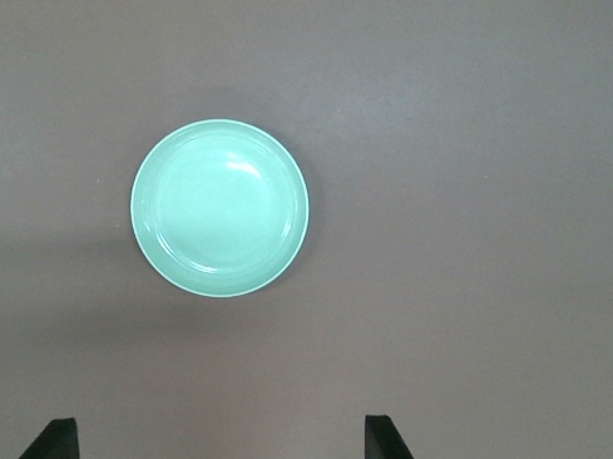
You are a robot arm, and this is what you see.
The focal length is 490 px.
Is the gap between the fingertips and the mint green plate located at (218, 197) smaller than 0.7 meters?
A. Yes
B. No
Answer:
A
